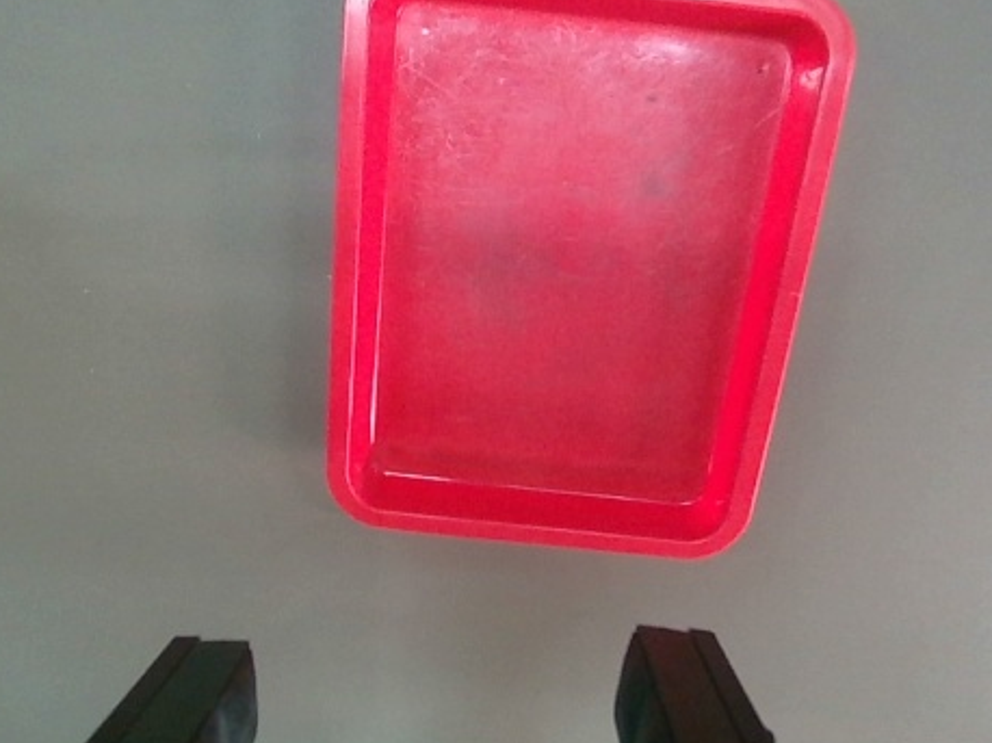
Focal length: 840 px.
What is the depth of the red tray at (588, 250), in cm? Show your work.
True size: about 26.6 cm
Edges: (335, 228), (804, 280)
Apparent size = sqrt((804 - 335)^2 + (280 - 228)^2) = 472 px
Depth = focal length * true size / apparent size = 840 * 26.6 / 472 = 47.3 cm
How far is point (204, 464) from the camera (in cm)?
55.1
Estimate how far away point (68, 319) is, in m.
0.521
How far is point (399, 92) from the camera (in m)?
0.469
